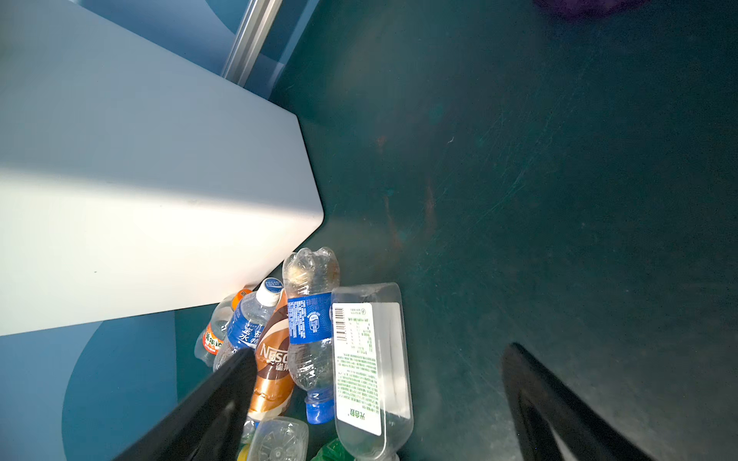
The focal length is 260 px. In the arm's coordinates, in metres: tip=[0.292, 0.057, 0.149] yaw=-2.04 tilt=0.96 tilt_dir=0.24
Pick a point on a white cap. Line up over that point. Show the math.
White cap: pixel (270, 290)
Going straight down, the gripper lands at: (493, 314)
Error right in the image: about -0.263 m
Error up in the image: about 0.009 m
Image right, in the arm's axes = (cos(yaw), sin(yaw)) = (cos(-2.04), sin(-2.04)) = (-0.452, -0.892)
Image up, in the arm's axes = (-sin(yaw), cos(yaw)) = (0.892, -0.452)
Move = error right * image right + error up * image up = -0.263 * (-0.452, -0.892) + 0.009 * (0.892, -0.452) = (0.127, 0.231) m
New position = tip + move = (0.292, 0.057) + (0.127, 0.231) = (0.419, 0.288) m
Length of the move = sqrt(0.127^2 + 0.231^2) = 0.264 m
Already lined up (within 0.02 m)? 0.264 >= 0.02, so no
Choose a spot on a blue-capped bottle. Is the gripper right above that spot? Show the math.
Blue-capped bottle: pixel (311, 274)
Going straight down, the gripper lands at: (493, 314)
Error right in the image: about -0.162 m
Error up in the image: about 0.028 m
Image right, in the arm's axes = (cos(yaw), sin(yaw)) = (cos(-2.04), sin(-2.04)) = (-0.452, -0.892)
Image up, in the arm's axes = (-sin(yaw), cos(yaw)) = (0.892, -0.452)
Move = error right * image right + error up * image up = -0.162 * (-0.452, -0.892) + 0.028 * (0.892, -0.452) = (0.098, 0.132) m
New position = tip + move = (0.292, 0.057) + (0.098, 0.132) = (0.390, 0.189) m
Length of the move = sqrt(0.098^2 + 0.132^2) = 0.164 m
Lined up (within 0.02 m)? 0.164 >= 0.02, so no
